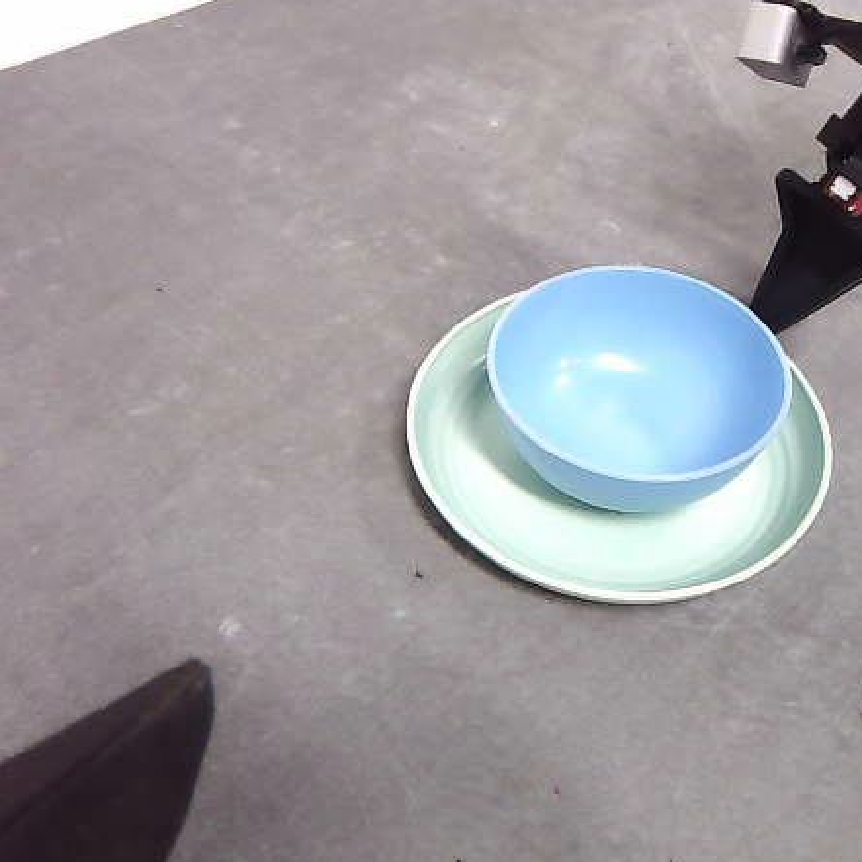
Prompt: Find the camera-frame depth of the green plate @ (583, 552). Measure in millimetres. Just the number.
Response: 396

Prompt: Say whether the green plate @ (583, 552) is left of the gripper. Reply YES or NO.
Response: NO

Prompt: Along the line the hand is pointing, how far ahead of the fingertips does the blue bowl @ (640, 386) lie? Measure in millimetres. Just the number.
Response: 341

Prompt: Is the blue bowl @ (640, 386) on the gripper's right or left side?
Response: right

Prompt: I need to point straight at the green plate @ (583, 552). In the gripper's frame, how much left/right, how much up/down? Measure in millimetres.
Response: 16 right, 103 down

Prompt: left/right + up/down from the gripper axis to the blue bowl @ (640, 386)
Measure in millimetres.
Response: 49 right, 51 down

